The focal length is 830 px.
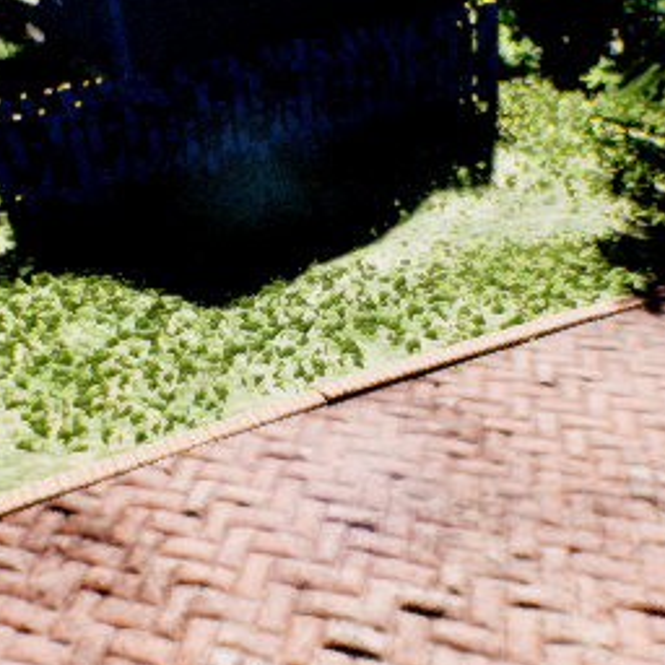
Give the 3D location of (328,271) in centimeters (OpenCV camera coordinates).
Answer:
(-5, -59, 797)

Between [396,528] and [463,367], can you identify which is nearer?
[396,528]

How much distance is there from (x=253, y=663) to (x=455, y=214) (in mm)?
6268

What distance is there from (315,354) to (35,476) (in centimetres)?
226

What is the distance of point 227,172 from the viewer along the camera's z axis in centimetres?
968

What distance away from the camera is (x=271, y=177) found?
964 centimetres

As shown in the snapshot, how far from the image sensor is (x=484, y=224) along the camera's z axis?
29.6 feet

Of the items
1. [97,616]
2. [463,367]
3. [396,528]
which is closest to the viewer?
[97,616]

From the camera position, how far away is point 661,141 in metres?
11.2

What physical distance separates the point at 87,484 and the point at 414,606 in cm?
215

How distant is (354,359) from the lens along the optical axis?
21.0ft

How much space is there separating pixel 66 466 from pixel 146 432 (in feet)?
1.93

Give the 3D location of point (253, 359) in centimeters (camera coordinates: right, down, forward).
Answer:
(-64, 21, 652)

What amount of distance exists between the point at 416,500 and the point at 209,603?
1362 mm

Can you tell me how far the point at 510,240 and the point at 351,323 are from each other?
2494mm

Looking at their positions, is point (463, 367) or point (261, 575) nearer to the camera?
point (261, 575)

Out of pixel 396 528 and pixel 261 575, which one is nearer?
pixel 261 575

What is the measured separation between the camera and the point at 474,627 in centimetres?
403

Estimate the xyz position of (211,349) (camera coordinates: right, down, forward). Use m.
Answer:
(-0.99, 0.13, 6.67)

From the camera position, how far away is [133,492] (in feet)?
16.4

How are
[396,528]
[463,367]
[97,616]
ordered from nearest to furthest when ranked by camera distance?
[97,616], [396,528], [463,367]

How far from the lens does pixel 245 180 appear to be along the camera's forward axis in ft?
30.9

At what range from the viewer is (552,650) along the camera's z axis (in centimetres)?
391
